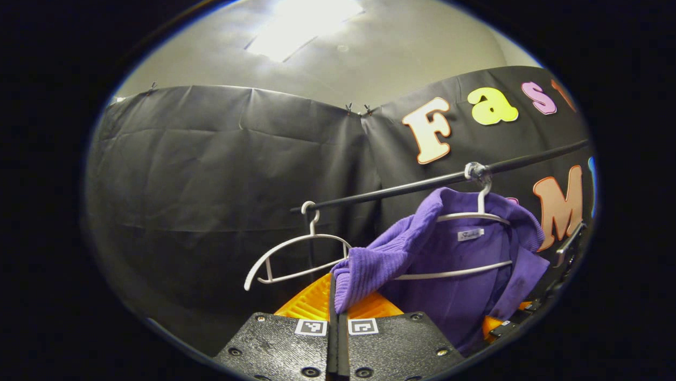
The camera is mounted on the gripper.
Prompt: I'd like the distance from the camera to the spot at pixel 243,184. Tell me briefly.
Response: The camera is 46.6cm from the spot at pixel 243,184.

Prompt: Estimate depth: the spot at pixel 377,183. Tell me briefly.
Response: Roughly 86.2cm.

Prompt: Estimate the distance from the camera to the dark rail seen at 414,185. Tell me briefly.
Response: It's about 27.1cm away.

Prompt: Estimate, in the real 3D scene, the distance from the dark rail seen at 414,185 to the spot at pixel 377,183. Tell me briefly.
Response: Around 59.6cm.

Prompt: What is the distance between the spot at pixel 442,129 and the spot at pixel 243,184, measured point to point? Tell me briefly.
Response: roughly 81.1cm

